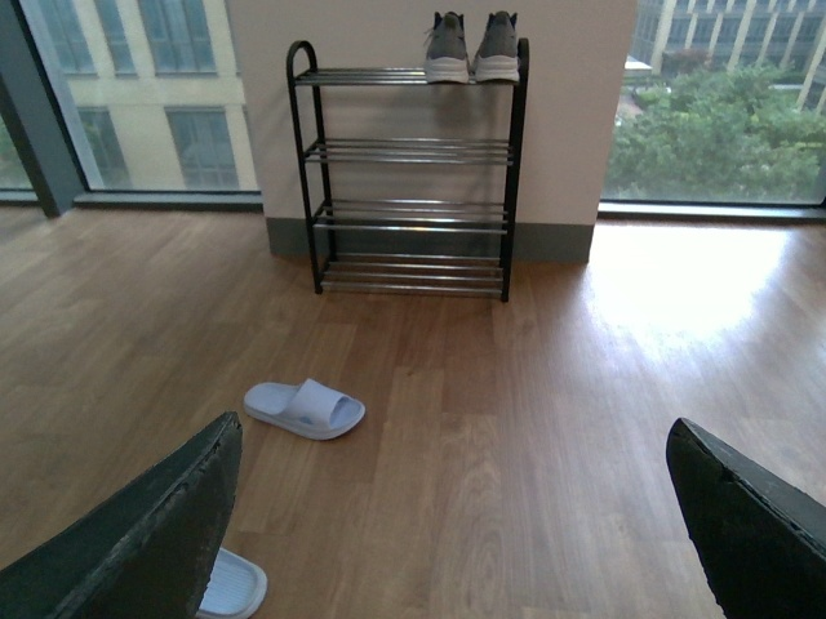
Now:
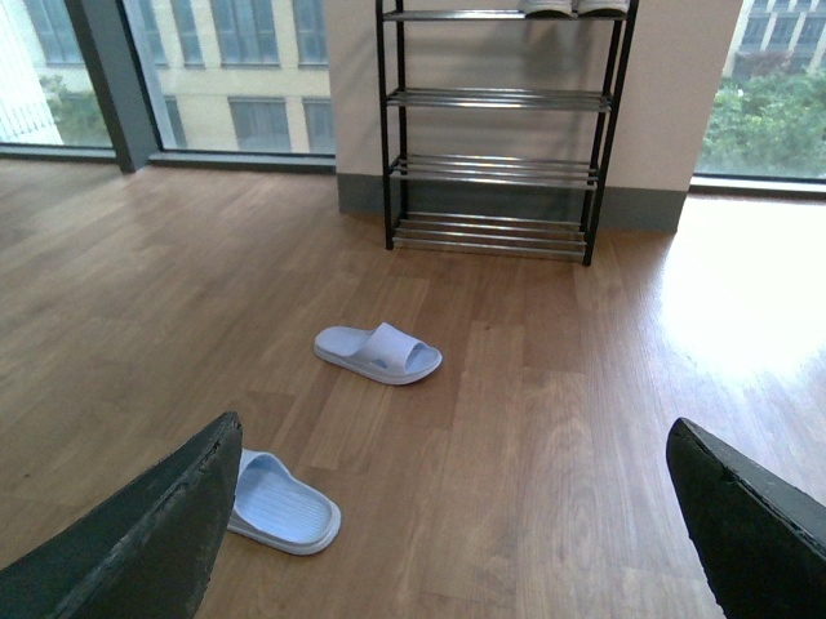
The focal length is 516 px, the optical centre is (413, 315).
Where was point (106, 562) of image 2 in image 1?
on the gripper
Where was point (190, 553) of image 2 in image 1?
on the gripper
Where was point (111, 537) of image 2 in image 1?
on the gripper
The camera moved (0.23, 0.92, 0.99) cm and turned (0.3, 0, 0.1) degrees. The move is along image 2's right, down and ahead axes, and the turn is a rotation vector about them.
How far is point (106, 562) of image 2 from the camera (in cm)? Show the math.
In image 1: it moves with the camera, so can't triangulate
Depth ≈ 6.2 cm
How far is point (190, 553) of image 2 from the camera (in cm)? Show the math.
In image 1: it moves with the camera, so can't triangulate
Depth ≈ 7.9 cm
